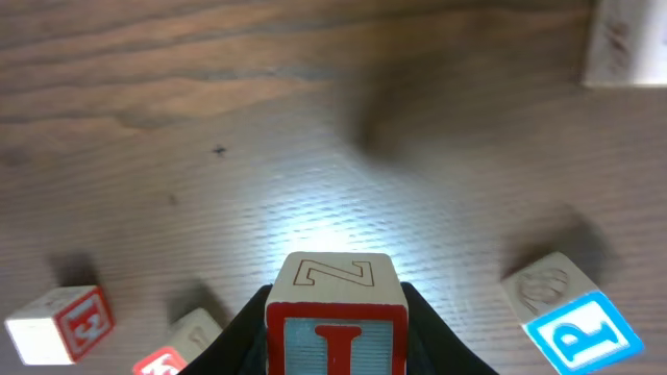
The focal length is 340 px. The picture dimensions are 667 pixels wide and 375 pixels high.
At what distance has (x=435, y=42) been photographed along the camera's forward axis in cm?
13.2

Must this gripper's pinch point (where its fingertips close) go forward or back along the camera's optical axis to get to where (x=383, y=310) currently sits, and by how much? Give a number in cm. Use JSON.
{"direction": "back", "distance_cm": 2.5}

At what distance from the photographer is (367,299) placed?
7.2 centimetres

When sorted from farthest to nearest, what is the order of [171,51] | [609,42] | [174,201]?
[174,201]
[171,51]
[609,42]

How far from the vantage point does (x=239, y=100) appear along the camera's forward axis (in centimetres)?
15.2

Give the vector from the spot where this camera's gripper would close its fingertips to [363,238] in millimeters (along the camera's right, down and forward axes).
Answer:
(16, -10, 65)

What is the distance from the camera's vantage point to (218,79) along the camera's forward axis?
15.1 cm

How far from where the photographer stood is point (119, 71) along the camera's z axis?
6.20 inches

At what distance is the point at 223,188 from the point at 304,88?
0.206 feet

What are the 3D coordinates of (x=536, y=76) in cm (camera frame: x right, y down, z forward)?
(7.9, -4.2, 12.9)

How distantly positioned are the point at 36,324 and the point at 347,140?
18.1cm

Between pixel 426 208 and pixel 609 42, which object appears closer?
pixel 609 42

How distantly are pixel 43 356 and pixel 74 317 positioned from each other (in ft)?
0.08

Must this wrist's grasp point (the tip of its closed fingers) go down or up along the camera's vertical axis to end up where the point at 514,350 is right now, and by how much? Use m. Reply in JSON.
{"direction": "down", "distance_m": 0.045}

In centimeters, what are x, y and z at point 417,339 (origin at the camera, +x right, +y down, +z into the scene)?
(1.7, 3.0, 6.6)

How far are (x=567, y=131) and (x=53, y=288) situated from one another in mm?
283

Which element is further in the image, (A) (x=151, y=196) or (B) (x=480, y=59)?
(A) (x=151, y=196)

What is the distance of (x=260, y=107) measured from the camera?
0.496 feet

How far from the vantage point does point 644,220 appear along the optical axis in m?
0.14

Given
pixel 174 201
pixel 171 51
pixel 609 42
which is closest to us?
pixel 609 42

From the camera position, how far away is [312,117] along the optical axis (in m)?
0.15

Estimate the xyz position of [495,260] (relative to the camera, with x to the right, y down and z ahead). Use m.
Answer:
(0.075, 0.034, 0.152)

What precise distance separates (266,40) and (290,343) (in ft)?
0.40

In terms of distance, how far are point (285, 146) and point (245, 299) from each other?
0.09m

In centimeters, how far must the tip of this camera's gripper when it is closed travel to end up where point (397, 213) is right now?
7.0

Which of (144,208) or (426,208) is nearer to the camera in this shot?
(426,208)

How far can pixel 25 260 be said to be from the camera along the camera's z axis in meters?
0.20
